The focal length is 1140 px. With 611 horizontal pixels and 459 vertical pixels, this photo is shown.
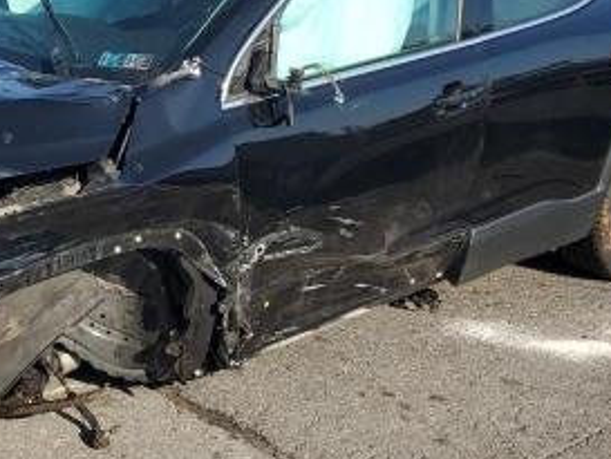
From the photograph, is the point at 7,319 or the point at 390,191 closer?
the point at 7,319

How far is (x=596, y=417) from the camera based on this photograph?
14.2ft

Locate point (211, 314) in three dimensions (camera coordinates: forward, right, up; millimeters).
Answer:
(3567, -293, -264)

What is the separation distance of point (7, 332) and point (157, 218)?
0.54 m

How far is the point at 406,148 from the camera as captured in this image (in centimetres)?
405

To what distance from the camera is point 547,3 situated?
4.71 meters

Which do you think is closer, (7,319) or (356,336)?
(7,319)

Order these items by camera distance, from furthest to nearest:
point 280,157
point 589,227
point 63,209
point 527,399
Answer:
point 589,227
point 527,399
point 280,157
point 63,209

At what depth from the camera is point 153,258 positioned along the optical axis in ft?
11.2

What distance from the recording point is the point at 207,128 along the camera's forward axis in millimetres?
3447

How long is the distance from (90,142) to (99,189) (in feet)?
0.44

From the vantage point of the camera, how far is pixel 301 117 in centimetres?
368

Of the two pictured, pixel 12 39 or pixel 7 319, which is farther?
pixel 12 39

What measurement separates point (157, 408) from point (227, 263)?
0.83 m

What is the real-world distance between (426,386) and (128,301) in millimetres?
1396

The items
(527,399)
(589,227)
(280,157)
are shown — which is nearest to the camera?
(280,157)

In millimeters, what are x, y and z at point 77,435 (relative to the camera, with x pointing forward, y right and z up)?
(3861, -773, -700)

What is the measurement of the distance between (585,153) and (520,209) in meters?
0.47

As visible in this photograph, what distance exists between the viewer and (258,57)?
3.61 m

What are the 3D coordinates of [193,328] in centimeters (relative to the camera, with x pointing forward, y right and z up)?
(354, -35, -30)

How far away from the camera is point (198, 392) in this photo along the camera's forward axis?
13.8 feet

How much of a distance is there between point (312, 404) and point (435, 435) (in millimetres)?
443

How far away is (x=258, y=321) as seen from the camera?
3729mm
